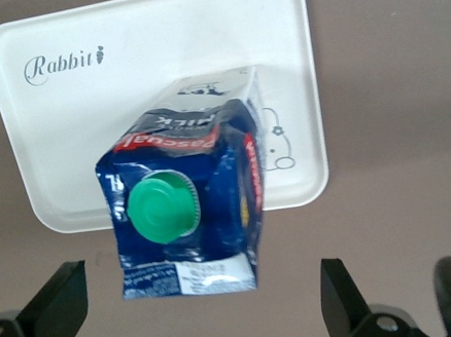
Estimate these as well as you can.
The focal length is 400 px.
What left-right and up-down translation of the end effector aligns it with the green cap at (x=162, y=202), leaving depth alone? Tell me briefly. Translate 0.7 inches left and 1.0 inches up.
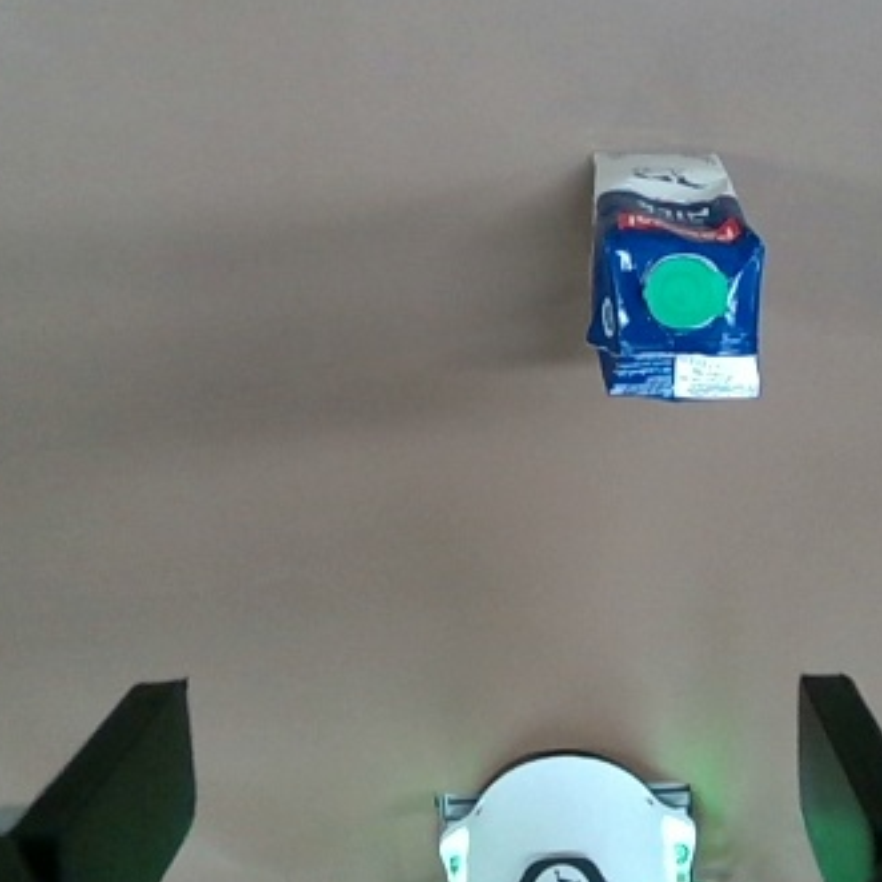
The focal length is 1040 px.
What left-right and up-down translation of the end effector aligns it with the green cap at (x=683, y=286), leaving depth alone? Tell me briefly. Translate 2.5 inches right and 1.6 inches up.
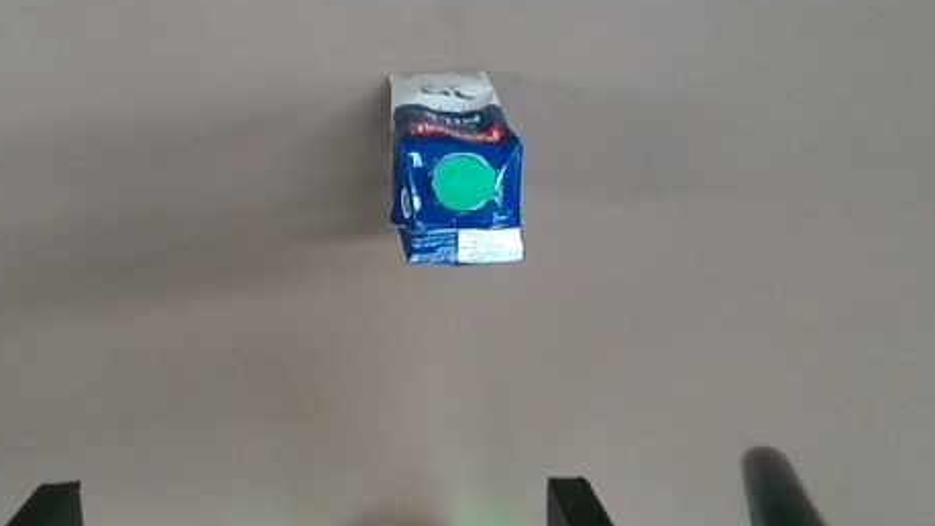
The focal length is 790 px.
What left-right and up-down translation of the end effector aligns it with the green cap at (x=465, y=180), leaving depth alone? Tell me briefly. Translate 2.7 inches right and 1.6 inches up.
